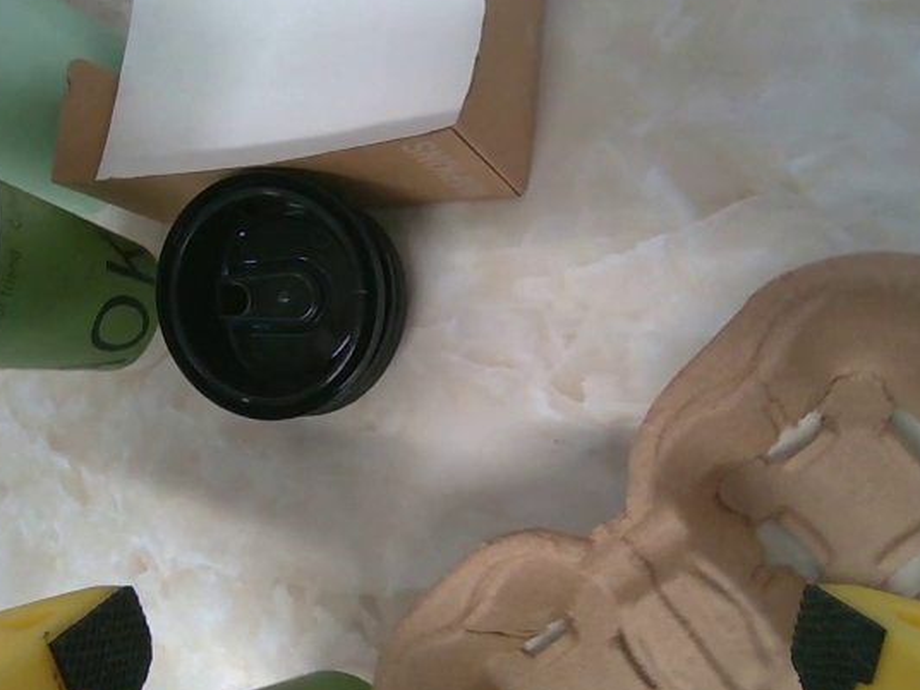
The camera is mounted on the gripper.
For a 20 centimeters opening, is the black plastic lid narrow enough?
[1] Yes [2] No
1

